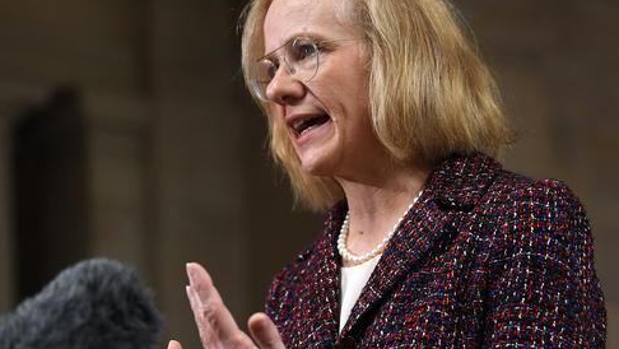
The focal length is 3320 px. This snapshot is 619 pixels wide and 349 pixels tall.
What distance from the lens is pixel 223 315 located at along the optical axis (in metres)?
4.54

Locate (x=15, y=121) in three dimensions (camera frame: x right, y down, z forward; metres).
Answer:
(-1.59, -0.29, 17.96)

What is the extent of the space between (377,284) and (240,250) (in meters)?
13.3

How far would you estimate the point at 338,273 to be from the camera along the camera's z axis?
19.5 ft

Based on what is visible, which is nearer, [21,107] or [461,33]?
[461,33]

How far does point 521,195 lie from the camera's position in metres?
5.41

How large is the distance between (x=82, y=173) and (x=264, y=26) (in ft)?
39.2

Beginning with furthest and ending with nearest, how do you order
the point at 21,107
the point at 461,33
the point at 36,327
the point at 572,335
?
the point at 21,107, the point at 461,33, the point at 572,335, the point at 36,327

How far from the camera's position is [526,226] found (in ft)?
17.4

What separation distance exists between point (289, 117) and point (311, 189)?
0.50 m

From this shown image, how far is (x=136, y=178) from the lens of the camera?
18.4 meters

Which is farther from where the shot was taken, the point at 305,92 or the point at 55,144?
the point at 55,144

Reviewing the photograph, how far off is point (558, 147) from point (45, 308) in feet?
49.0

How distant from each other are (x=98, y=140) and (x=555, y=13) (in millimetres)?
2591

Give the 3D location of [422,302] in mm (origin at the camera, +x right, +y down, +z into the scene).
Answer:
(182, 207, 5354)

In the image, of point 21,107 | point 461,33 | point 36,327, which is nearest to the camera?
point 36,327

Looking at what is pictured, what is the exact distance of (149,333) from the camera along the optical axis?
329 cm

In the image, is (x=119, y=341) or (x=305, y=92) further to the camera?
(x=305, y=92)

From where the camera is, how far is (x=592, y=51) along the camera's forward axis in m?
18.8

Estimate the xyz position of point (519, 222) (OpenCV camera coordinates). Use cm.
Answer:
(34, 8, 533)

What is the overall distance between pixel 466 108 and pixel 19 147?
44.8 ft

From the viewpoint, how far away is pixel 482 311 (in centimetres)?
527

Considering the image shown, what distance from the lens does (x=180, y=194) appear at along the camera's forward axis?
18558mm
